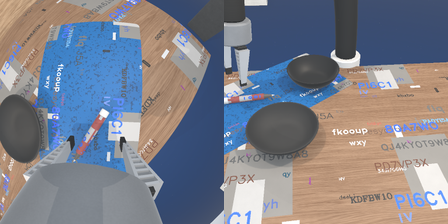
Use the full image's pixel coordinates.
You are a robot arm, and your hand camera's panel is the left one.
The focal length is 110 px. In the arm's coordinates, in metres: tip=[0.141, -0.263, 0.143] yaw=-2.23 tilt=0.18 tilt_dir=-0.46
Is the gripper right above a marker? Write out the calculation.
Marker: pixel (91, 133)
Where the gripper would land: (100, 131)
Error right in the image ~ -0.014 m
Error up in the image ~ 0.000 m
Image right, in the arm's axes = (cos(yaw), sin(yaw)) = (cos(-2.23), sin(-2.23)) = (-0.612, -0.790)
Image up, in the arm's axes = (-sin(yaw), cos(yaw)) = (0.790, -0.612)
Move = error right * image right + error up * image up = -0.014 * (-0.612, -0.790) + 0.000 * (0.790, -0.612) = (0.009, 0.011) m
New position = tip + move = (0.141, -0.263) + (0.009, 0.011) = (0.150, -0.252) m
Length of the move = sqrt(0.009**2 + 0.011**2) = 0.014 m
Lined up (within 0.02 m)? 0.014 < 0.02, so yes
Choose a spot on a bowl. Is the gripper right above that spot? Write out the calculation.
Bowl: pixel (19, 129)
Where the gripper would land: (100, 131)
Error right in the image ~ -0.193 m
Error up in the image ~ -0.007 m
Image right, in the arm's axes = (cos(yaw), sin(yaw)) = (cos(-2.23), sin(-2.23)) = (-0.612, -0.790)
Image up, in the arm's axes = (-sin(yaw), cos(yaw)) = (0.790, -0.612)
Move = error right * image right + error up * image up = -0.193 * (-0.612, -0.790) + (-0.007) * (0.790, -0.612) = (0.113, 0.157) m
New position = tip + move = (0.141, -0.263) + (0.113, 0.157) = (0.254, -0.106) m
Length of the move = sqrt(0.113**2 + 0.157**2) = 0.193 m
Lined up (within 0.02 m)? 0.193 >= 0.02, so no
